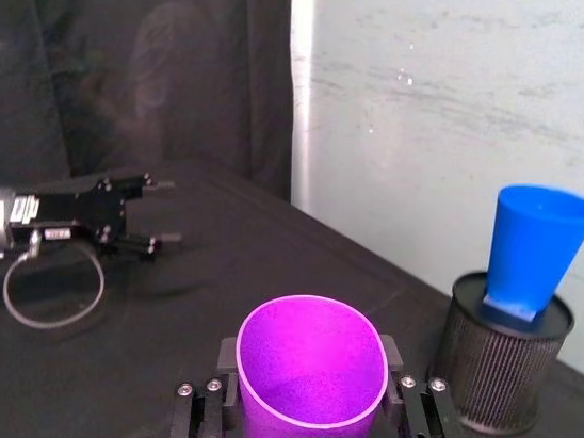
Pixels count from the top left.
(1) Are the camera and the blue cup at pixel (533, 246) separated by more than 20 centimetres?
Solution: yes
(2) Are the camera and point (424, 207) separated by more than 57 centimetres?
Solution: yes
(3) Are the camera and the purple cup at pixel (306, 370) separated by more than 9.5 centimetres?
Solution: yes
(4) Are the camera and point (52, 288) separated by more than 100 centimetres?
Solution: no
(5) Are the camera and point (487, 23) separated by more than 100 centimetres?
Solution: no
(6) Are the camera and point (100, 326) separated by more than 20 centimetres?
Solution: yes
